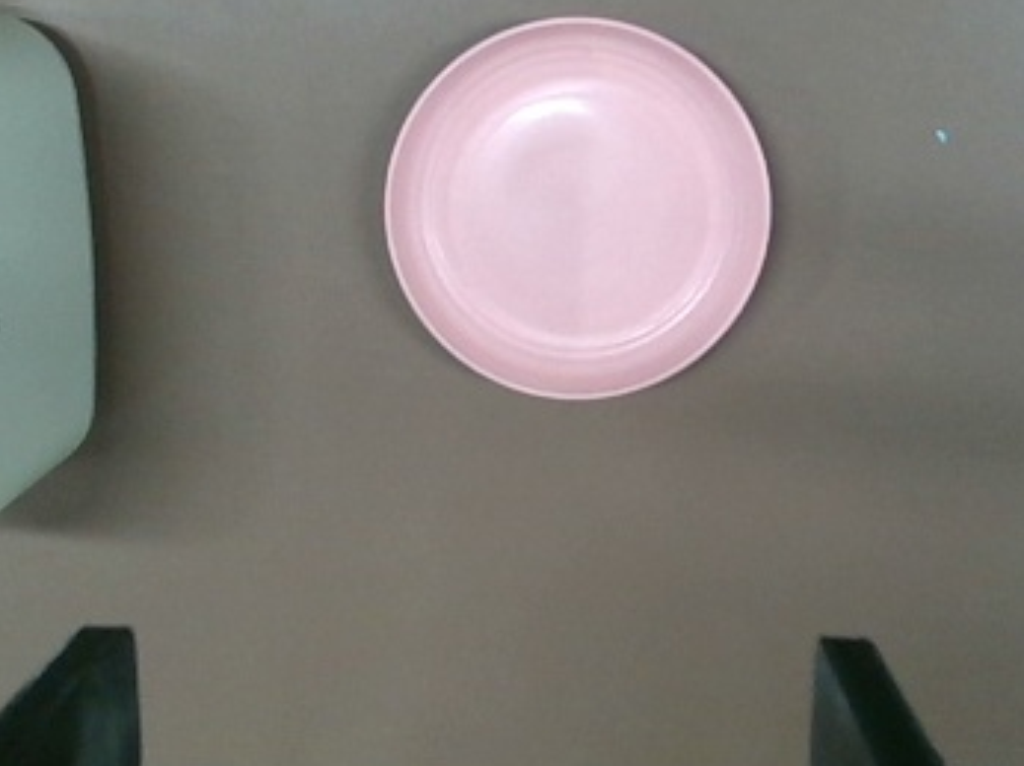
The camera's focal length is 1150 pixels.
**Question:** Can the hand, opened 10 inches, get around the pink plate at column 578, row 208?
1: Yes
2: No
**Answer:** 1

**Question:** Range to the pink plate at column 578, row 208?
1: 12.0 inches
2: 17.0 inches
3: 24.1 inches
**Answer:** 3

